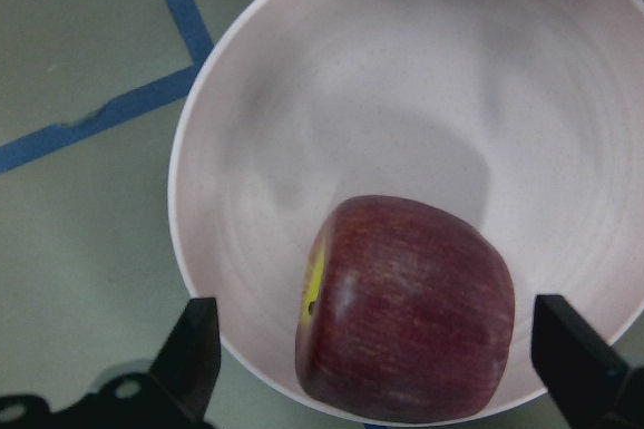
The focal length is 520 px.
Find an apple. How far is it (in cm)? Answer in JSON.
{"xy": [407, 319], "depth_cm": 15.0}
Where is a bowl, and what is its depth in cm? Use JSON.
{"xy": [464, 66], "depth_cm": 20.2}
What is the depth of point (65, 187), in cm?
21.1
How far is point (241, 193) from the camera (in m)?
0.208
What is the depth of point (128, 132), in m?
0.205
